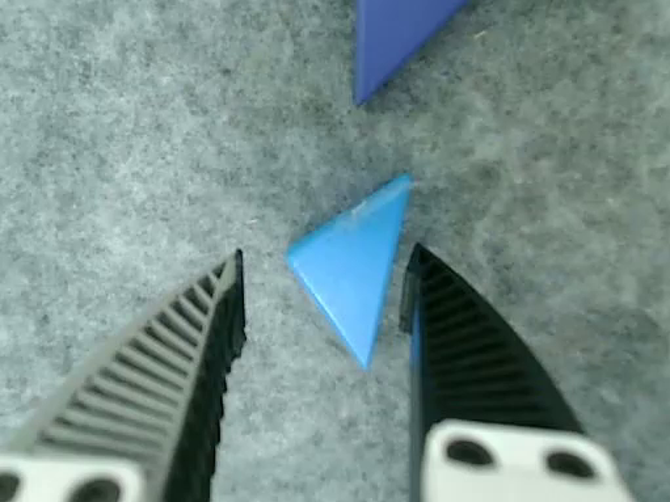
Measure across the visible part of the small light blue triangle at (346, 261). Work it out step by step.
Actual size ~ 2.4 cm
Edge pixels: (290, 248), (391, 272)
Size in the image = sqrt((391 - 290)**2 + (272 - 248)**2) = 104 px
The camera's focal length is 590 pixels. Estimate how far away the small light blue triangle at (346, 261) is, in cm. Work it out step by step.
Distance = focal length * actual size / size in the image = 590 * 2.4 / 104 = 13.6 cm
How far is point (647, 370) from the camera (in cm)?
15.2
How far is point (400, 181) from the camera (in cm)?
13.6
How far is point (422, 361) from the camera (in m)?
0.097
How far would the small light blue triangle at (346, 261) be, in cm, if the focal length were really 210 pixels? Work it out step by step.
Distance = focal length * actual size / size in the image = 210 * 2.4 / 104 = 4.8 cm
